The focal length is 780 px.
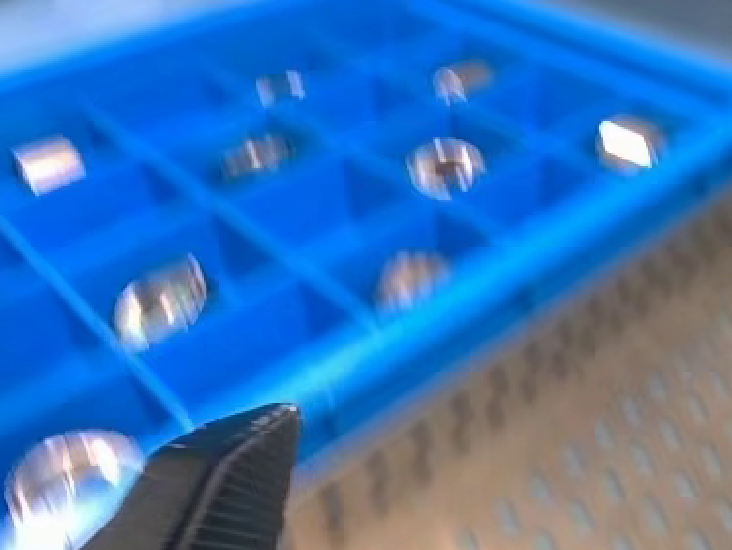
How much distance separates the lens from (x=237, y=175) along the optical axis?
360 mm

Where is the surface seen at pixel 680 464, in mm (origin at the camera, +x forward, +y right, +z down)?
(233, 100, 61)

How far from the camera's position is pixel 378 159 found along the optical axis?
33.7cm

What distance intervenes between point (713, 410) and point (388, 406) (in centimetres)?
11.3

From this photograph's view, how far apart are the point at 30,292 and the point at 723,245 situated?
263 millimetres

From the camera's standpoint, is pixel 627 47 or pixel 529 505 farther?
pixel 627 47

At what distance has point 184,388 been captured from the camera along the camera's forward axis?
0.26m

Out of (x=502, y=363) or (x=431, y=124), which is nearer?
(x=502, y=363)

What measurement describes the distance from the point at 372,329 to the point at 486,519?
2.62 inches

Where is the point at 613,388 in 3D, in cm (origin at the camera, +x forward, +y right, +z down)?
(26.1, 8.7, 4.0)

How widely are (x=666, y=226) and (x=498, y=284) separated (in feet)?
0.30

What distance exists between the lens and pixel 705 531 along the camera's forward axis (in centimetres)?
21.3

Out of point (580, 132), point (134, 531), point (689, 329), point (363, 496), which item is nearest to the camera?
point (134, 531)

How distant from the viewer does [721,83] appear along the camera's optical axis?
333mm

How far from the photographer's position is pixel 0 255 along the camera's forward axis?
31.8cm

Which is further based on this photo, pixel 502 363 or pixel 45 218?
pixel 45 218

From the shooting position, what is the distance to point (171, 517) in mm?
71

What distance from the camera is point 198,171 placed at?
36.5 cm

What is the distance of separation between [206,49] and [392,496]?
27.9 centimetres

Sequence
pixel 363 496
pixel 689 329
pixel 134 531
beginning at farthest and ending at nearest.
pixel 689 329 → pixel 363 496 → pixel 134 531

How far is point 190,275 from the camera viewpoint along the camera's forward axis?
0.31 m

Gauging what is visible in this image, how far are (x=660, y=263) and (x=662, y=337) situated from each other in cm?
2.8

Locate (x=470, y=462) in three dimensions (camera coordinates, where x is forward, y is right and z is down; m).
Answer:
(0.239, 0.033, 0.060)
